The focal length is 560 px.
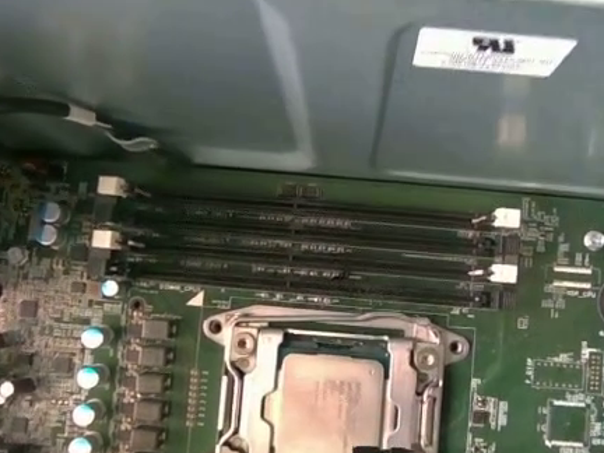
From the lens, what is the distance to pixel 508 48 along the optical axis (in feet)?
0.359

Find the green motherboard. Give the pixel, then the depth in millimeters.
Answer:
[573, 394], 203 millimeters

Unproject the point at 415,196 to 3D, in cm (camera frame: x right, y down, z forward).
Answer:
(4.5, -1.2, 21.7)

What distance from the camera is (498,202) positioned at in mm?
214

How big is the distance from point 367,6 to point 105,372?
0.570ft

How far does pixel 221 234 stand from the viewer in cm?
22.2

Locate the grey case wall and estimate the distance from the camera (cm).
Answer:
(323, 73), 13.2 cm

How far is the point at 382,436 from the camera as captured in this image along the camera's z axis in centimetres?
20.0

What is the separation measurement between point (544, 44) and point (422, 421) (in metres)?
0.143

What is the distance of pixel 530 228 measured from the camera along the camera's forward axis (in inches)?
8.41

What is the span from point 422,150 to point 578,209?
7.7cm

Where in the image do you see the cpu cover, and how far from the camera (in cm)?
[253, 400], 20.6 cm

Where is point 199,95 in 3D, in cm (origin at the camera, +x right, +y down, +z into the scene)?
(-2.9, -3.7, 16.2)

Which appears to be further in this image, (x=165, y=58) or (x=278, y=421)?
(x=278, y=421)

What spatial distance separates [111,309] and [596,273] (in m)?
0.191

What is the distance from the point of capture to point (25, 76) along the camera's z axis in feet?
0.530

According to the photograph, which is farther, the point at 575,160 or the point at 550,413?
the point at 550,413

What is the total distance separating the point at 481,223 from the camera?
0.208 m

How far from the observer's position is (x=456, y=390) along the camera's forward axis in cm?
20.7

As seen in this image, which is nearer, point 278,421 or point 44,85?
point 44,85
